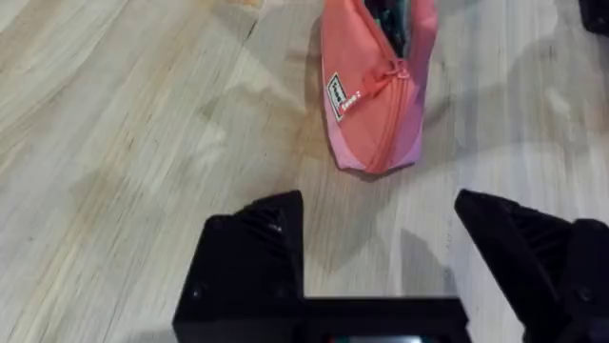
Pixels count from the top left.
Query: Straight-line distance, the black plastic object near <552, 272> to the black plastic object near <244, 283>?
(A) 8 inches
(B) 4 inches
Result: (B) 4 inches
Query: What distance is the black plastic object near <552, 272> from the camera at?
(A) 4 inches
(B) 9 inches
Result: (A) 4 inches
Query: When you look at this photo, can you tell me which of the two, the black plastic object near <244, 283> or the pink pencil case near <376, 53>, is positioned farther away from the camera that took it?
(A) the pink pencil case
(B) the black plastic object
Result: (A) the pink pencil case
